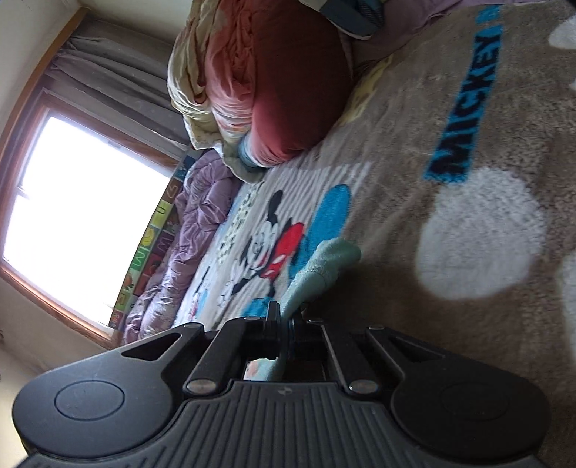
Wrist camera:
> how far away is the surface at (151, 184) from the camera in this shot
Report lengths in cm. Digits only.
169.3
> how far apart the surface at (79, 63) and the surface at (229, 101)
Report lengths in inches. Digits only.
75.4
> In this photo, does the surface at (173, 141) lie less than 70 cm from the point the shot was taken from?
No
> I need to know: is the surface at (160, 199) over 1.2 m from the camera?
Yes
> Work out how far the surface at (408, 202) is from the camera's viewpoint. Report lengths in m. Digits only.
0.154
